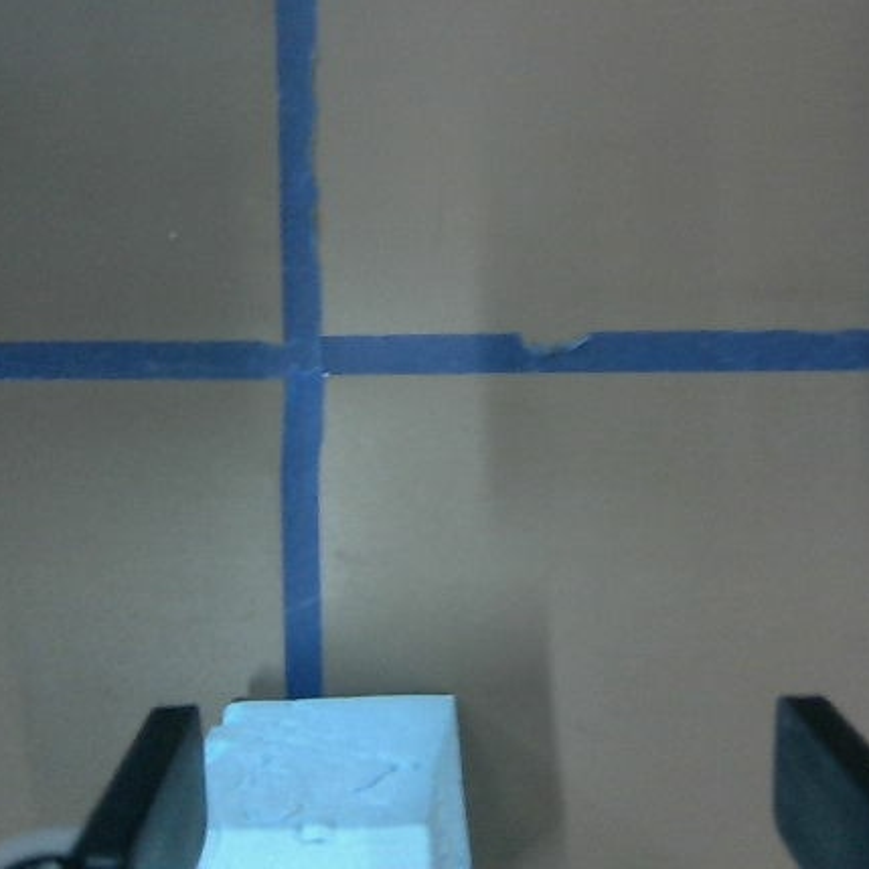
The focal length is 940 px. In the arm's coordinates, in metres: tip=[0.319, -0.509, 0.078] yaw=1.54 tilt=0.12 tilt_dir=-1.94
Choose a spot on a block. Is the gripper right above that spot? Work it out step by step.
Block: at (343, 782)
Where the gripper would land: (495, 585)
Gap right in the image ~ -0.032 m
Gap up in the image ~ -0.033 m
Image right, in the arm's axes = (cos(yaw), sin(yaw)) = (cos(1.54), sin(1.54)) = (0.031, 1.000)
Image up, in the arm's axes = (-sin(yaw), cos(yaw)) = (-1.000, 0.031)
Move = gap right * image right + gap up * image up = -0.032 * (0.031, 1.000) + (-0.033) * (-1.000, 0.031) = (0.032, -0.033) m
Target = tip + move = (0.319, -0.509) + (0.032, -0.033) = (0.351, -0.542) m
Distance to move = sqrt(0.032**2 + (-0.033)**2) = 0.046 m
Lined up (within 0.02 m)? 0.046 >= 0.02, so no
